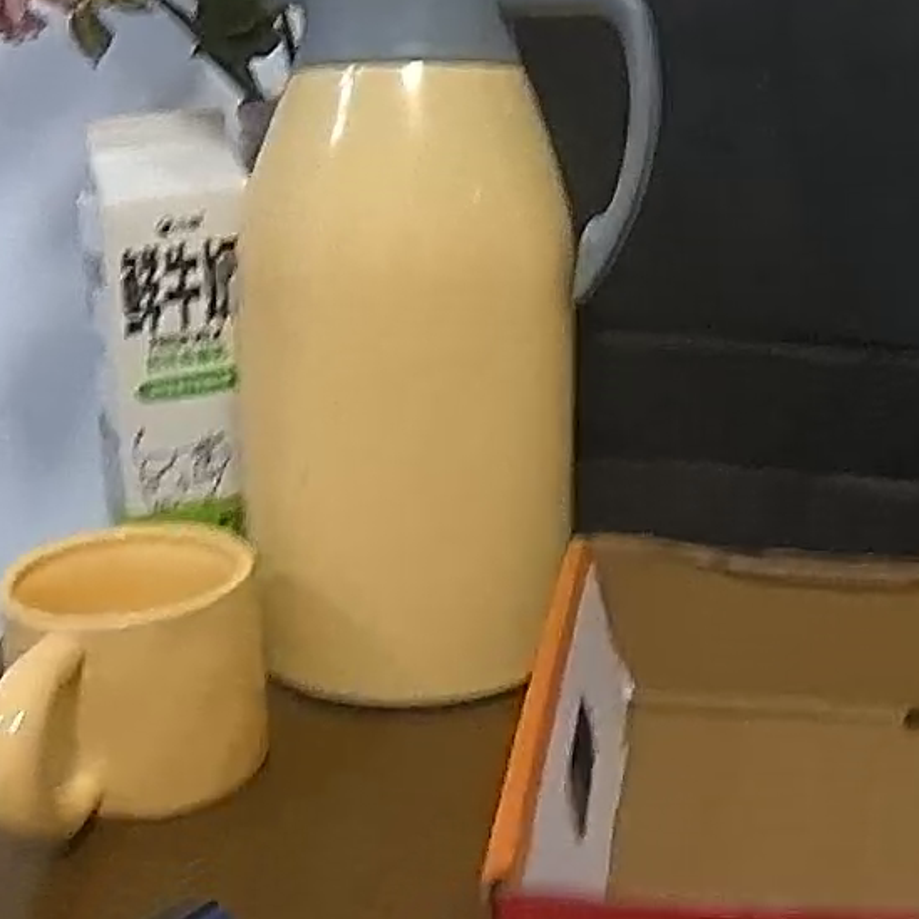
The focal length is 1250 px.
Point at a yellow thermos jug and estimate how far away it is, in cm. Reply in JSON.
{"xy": [409, 265], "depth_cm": 44.0}
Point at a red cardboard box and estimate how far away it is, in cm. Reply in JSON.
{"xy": [799, 800], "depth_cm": 44.3}
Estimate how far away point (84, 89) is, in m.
0.664
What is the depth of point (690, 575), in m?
0.480
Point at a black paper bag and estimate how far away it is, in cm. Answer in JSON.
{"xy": [799, 325], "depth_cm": 58.9}
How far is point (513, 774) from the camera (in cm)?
31.6
